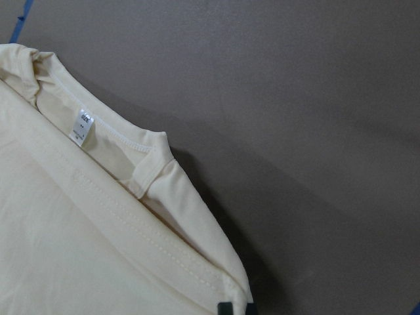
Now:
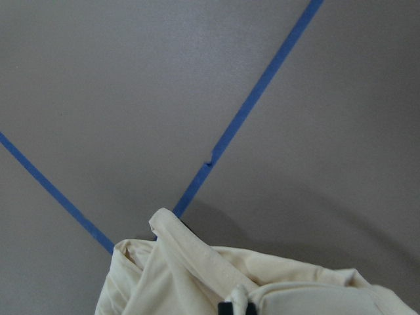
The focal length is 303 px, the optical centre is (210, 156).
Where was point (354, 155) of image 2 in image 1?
out of view
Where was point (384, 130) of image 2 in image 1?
out of view
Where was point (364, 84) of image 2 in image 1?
out of view
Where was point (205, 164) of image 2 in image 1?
[18, 18]
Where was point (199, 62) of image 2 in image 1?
out of view
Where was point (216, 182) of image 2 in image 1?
[26, 33]
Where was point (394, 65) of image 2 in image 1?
out of view
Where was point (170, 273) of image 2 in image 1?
out of view
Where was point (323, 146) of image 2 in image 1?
out of view
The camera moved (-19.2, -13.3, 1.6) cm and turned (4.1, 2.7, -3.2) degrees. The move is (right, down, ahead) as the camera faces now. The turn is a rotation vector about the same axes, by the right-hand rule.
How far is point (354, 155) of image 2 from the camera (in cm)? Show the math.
Same point in image 1: out of view, so can't triangulate
Estimated depth ≈ 24.1 cm
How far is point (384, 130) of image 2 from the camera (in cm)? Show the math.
Same point in image 1: out of view, so can't triangulate
Estimated depth ≈ 23.7 cm
